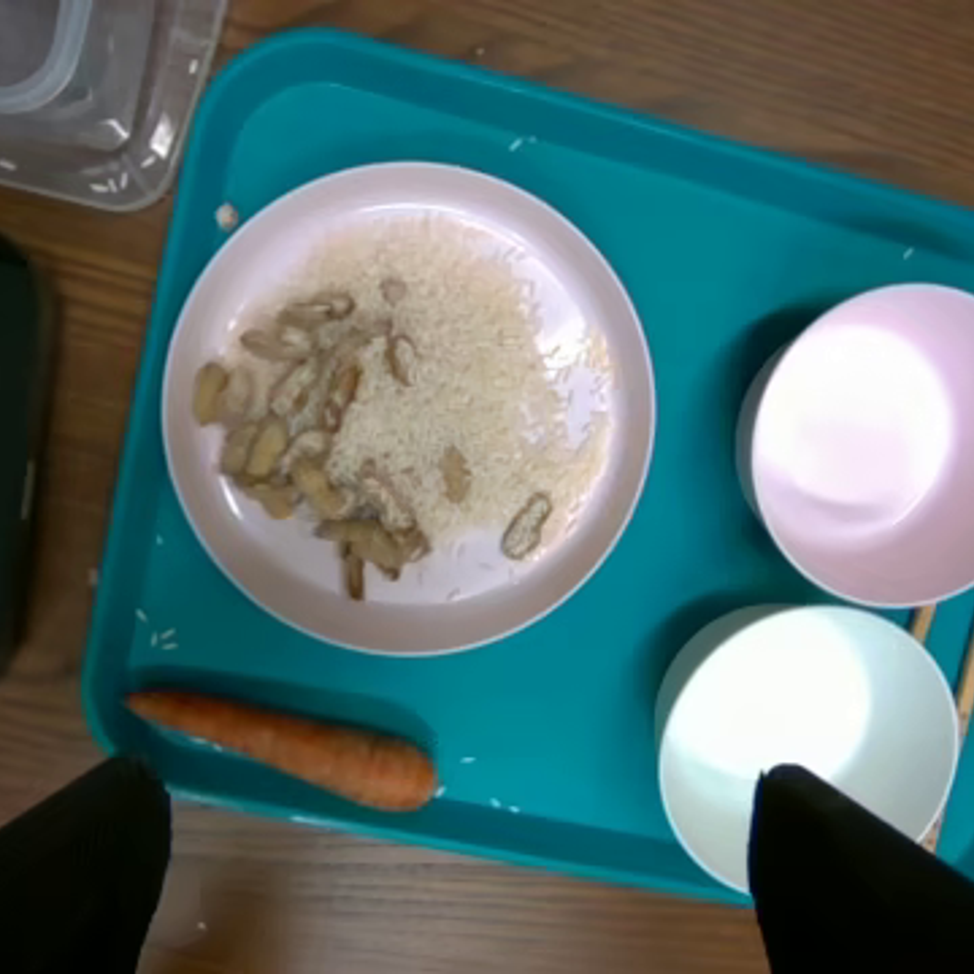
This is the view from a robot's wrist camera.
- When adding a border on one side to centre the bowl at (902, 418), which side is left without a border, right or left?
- Left
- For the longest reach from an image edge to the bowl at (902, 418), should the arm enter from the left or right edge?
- Left
